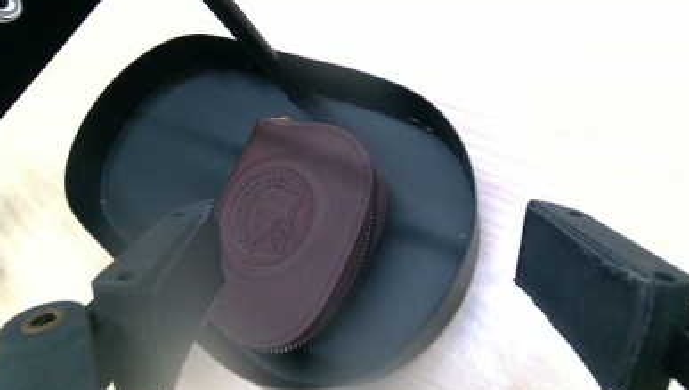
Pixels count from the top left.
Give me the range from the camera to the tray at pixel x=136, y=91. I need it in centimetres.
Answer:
30.5 cm
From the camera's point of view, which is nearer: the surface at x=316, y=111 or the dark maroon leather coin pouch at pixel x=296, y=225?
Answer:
the dark maroon leather coin pouch at pixel x=296, y=225
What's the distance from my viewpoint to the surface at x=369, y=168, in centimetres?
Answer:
16.7 cm
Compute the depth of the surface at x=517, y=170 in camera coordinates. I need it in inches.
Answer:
7.1 in
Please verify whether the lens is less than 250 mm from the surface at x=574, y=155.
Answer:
yes
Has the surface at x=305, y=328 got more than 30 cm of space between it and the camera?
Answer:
no
